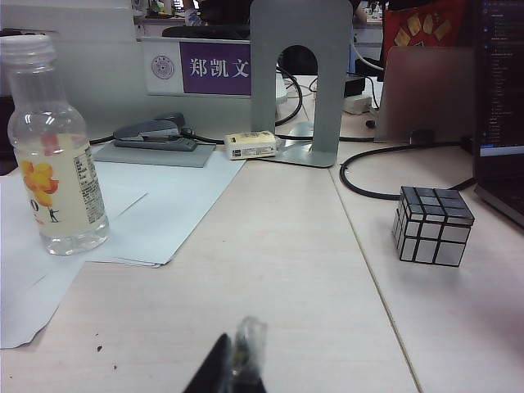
### Horizontally in the camera view, the space between the bottle at (x=46, y=128) and the cube at (x=434, y=217) lies on which side of the bottle at (x=46, y=128), right or left?
1. left
2. right
2

### If a divider were set up midway between the bottle at (x=46, y=128) and the cube at (x=434, y=217), which compartment would the bottle at (x=46, y=128) end up in, from the camera's view: left or right?
1. left
2. right
1

### Compared with the bottle at (x=46, y=128), does the cube at (x=434, y=217) have more room between it and the photo's bottom edge?
1. no
2. yes
1

